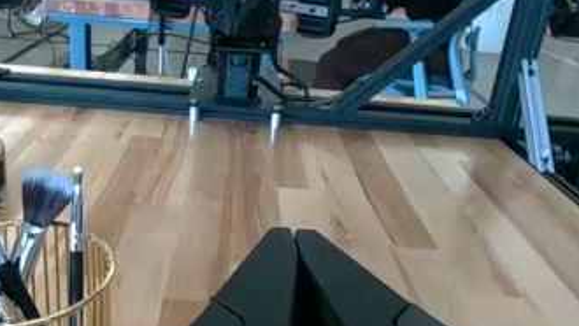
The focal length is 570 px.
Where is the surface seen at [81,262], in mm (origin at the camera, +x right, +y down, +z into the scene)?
(-90, 43, 239)

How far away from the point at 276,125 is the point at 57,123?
0.872ft

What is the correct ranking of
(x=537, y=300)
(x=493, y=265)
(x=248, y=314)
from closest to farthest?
(x=248, y=314) → (x=537, y=300) → (x=493, y=265)

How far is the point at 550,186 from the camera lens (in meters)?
0.638

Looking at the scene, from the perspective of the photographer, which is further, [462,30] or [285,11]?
[462,30]

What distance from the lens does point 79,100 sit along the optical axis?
738mm

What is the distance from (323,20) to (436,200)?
0.702ft

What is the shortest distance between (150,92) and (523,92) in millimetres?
490

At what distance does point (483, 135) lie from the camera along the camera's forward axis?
773mm

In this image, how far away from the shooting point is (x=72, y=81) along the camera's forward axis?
30.88 inches

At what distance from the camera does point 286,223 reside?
19.53 inches

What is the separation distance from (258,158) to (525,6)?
0.386 metres

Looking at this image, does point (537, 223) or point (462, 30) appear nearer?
point (537, 223)

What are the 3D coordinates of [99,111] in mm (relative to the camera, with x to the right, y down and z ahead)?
(-246, -67, 717)

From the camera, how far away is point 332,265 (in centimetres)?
8.9

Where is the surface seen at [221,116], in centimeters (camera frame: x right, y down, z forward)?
(-8.8, -6.0, 72.8)

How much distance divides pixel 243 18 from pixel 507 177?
0.341 m

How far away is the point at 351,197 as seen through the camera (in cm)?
55.9

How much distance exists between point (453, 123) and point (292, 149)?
24.4 cm

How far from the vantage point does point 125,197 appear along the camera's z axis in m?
0.508

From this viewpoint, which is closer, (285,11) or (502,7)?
(285,11)

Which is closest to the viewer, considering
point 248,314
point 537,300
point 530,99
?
point 248,314

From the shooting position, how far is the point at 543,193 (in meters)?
0.616
